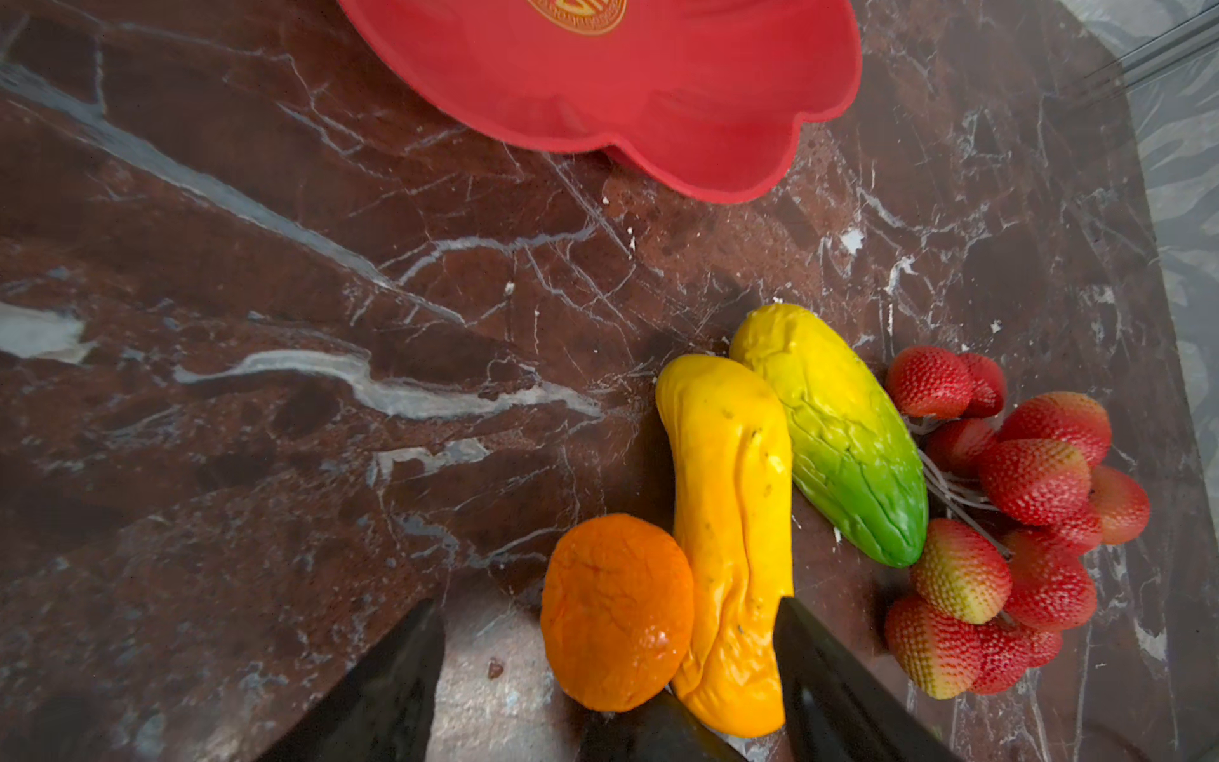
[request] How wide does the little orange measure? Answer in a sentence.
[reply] The real width of the little orange is roughly 44 mm.
